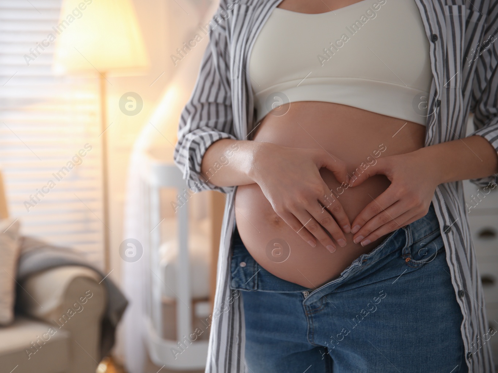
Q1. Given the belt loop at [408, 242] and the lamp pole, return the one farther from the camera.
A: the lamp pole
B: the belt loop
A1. A

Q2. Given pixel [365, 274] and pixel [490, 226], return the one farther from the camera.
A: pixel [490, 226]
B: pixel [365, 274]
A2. A

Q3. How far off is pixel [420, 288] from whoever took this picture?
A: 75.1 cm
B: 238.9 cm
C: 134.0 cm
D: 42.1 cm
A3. A

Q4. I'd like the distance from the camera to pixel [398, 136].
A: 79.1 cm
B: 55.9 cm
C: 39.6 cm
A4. A

